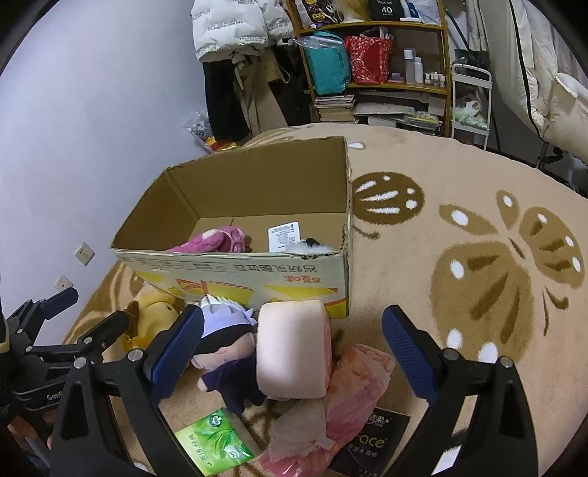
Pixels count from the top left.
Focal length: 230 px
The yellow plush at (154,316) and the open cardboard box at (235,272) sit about 117 mm from each other.
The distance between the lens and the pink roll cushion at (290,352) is 150 mm.
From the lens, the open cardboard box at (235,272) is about 158 mm away.
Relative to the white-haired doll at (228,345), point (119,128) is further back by 563 mm.
